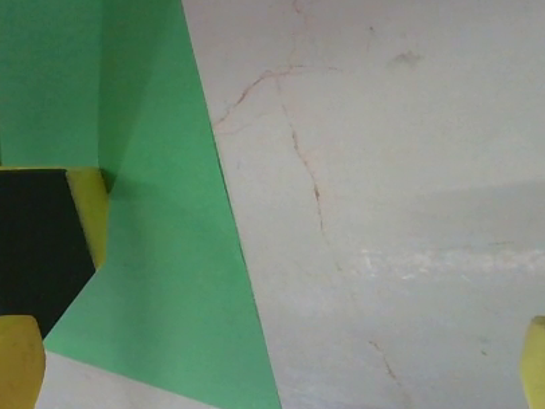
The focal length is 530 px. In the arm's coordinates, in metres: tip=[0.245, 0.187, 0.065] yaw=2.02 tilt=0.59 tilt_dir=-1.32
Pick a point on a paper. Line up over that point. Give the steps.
Paper: at (63, 75)
Going straight down, the gripper lands at: (397, 225)
Gap right in the image ≈ -0.131 m
Gap up in the image ≈ 0.023 m
Image right, in the arm's axes = (cos(yaw), sin(yaw)) = (cos(2.02), sin(2.02)) = (-0.434, 0.901)
Image up, in the arm's axes = (-sin(yaw), cos(yaw)) = (-0.901, -0.434)
Move = gap right × image right + gap up × image up = -0.131 × (-0.434, 0.901) + 0.023 × (-0.901, -0.434) = (0.036, -0.128) m
Target = tip + move = (0.245, 0.187) + (0.036, -0.128) = (0.281, 0.059) m
Distance to move = √(0.036² + (-0.128)²) = 0.133 m
Lined up to begin with (within 0.02 m)? 0.133 ≥ 0.02, so no
